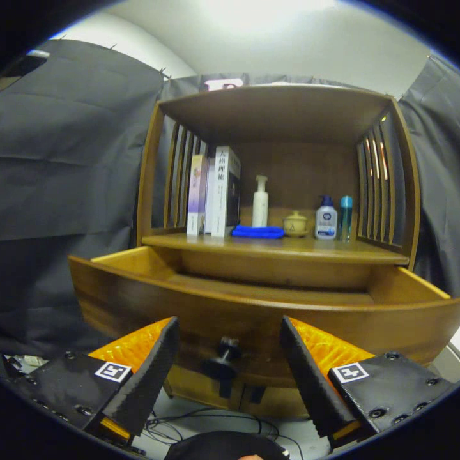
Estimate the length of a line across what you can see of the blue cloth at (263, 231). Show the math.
Actual span ~ 13.5 cm
Edges: (233, 230), (284, 233)
Span in the image = sqrt((284 - 233)**2 + (233 - 230)**2) = 51 px
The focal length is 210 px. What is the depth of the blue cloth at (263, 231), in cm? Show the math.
Depth = focal length * actual span / span in the image = 210 * 13.5 / 51 = 55.6 cm
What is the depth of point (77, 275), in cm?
22.3
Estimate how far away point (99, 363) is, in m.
0.06
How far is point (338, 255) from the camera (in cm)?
31.9
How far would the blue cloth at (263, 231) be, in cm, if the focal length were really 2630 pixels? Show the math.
Depth = focal length * actual span / span in the image = 2630 * 13.5 / 51 = 696.2 cm
